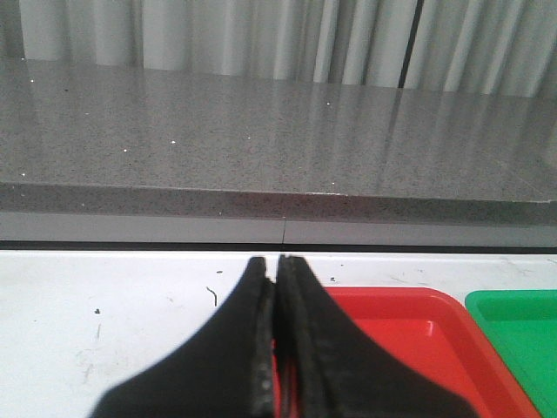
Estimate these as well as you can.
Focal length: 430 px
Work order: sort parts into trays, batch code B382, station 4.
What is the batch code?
The batch code is B382.

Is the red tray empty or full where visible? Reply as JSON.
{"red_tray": "empty"}

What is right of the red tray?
A green tray is to the right of the red tray.

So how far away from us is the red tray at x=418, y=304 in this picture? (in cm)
about 49 centimeters

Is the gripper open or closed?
It looks closed.

